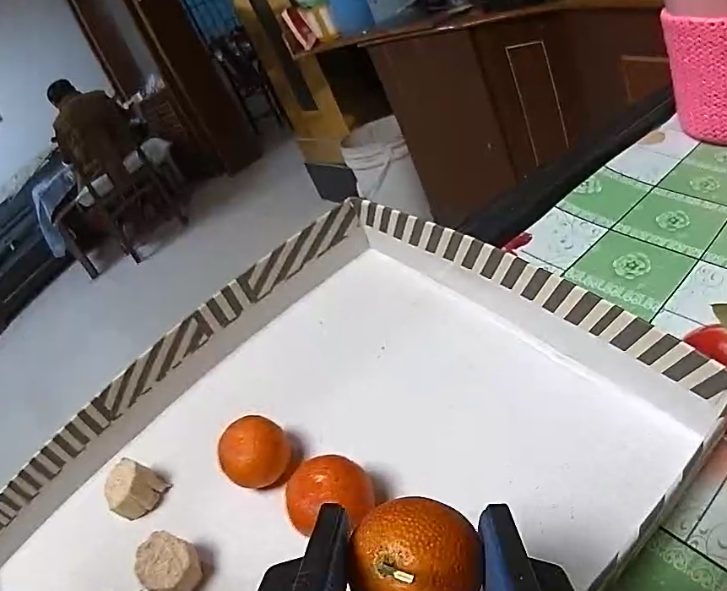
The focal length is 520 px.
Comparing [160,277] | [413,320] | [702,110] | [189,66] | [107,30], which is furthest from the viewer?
[107,30]

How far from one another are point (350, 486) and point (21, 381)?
3.206 m

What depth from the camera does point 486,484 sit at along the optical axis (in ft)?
0.582

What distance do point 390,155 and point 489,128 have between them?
48.4cm

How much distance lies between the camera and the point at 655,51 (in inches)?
39.76

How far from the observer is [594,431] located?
177 millimetres

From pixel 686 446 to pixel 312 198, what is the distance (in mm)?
2551

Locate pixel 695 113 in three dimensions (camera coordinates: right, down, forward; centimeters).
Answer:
(23.8, -14.7, 31.5)

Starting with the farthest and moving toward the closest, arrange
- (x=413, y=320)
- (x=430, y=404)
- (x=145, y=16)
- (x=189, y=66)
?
(x=189, y=66)
(x=145, y=16)
(x=413, y=320)
(x=430, y=404)

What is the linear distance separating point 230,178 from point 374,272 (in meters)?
3.499

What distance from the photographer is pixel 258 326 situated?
29.0cm

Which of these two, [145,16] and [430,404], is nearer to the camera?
[430,404]

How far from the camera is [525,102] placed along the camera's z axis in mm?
1324

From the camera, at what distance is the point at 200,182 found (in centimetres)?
385.7

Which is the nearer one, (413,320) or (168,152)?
(413,320)

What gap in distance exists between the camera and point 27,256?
12.179 feet

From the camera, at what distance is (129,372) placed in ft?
0.826

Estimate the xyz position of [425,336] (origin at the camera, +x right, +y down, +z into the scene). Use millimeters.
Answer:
(30, 19, 247)

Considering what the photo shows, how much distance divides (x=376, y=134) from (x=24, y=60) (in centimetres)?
403.6

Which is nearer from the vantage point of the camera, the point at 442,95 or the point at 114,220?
the point at 442,95

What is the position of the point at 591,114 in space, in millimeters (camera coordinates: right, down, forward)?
(611, -526, 1291)

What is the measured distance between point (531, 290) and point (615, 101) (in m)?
1.259

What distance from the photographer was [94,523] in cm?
22.8
